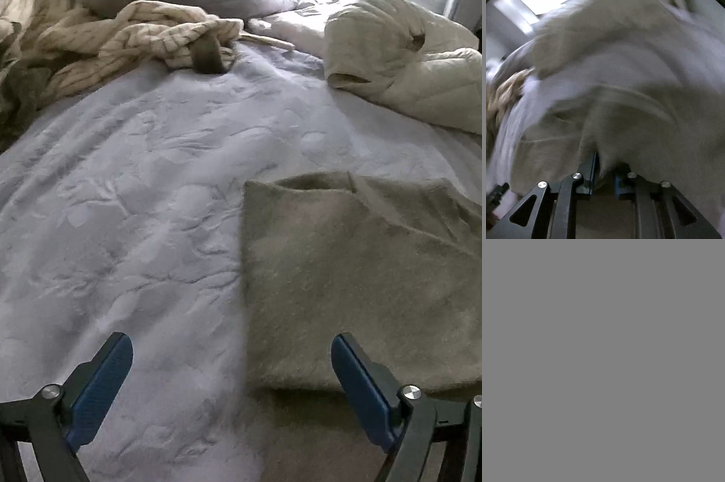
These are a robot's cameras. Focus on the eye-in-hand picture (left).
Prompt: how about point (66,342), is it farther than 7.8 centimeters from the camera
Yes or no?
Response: yes

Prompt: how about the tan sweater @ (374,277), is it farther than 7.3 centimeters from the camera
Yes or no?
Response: yes

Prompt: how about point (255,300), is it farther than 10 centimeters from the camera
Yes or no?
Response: yes

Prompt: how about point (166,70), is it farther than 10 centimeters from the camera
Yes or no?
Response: yes

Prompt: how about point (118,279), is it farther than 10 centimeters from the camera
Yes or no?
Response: yes

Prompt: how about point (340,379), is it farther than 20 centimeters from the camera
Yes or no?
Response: no

